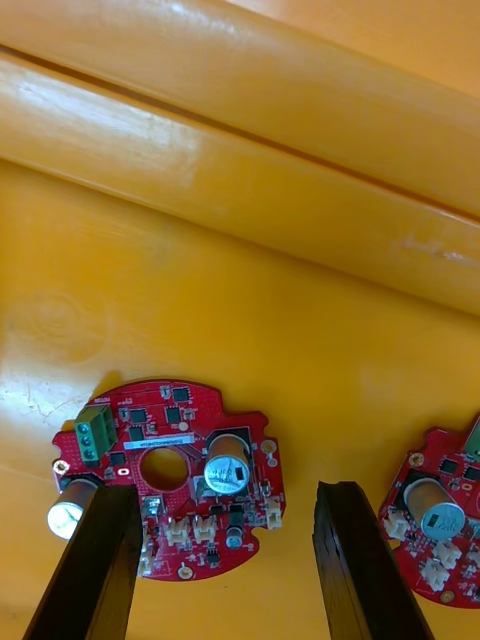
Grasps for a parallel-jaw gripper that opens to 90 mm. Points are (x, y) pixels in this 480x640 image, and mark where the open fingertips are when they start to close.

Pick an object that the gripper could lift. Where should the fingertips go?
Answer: [[59, 434], [139, 419]]

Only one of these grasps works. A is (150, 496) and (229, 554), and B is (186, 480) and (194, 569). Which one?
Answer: B

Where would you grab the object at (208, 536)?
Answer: [[188, 495], [198, 555]]

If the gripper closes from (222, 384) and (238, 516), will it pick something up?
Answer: Yes

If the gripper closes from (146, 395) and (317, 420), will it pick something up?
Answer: No

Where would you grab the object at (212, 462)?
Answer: [[177, 450], [277, 456]]

